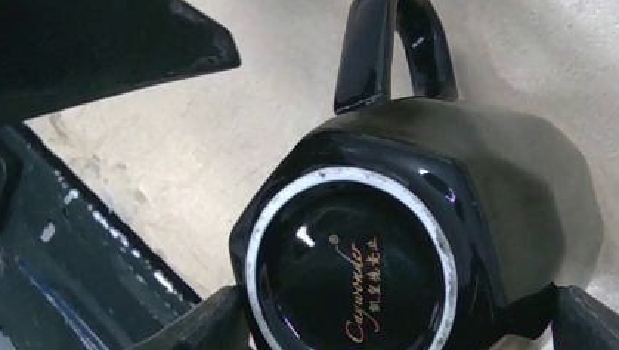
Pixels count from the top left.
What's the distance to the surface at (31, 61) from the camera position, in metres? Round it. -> 0.18 metres
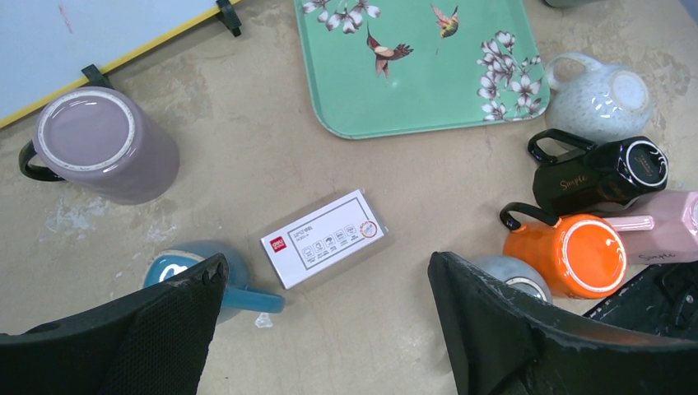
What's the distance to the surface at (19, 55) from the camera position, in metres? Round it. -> 0.32 metres
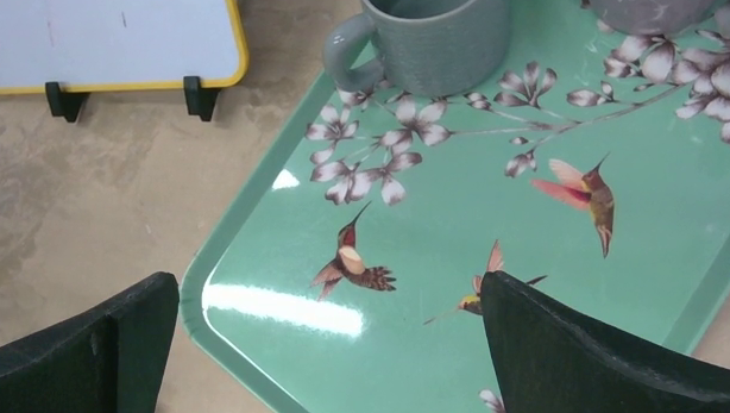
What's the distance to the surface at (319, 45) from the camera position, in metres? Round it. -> 0.44 metres
